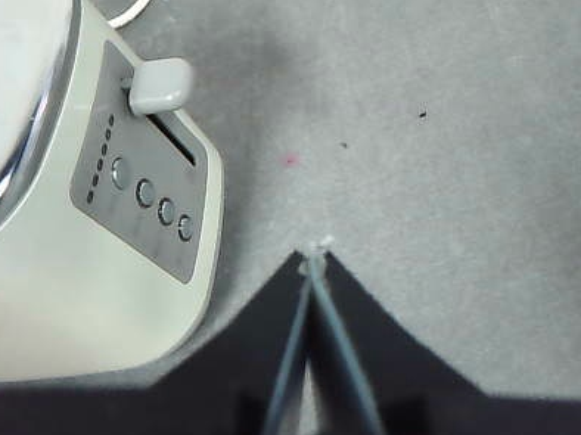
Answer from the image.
1. At which pixel can you see a button, and how far away, in centimetres?
(145, 193), 31.1 cm
2. How far is the yellowish fruit @ (308, 119) from the end effector fingertips?
I can't spot any yellowish fruit.
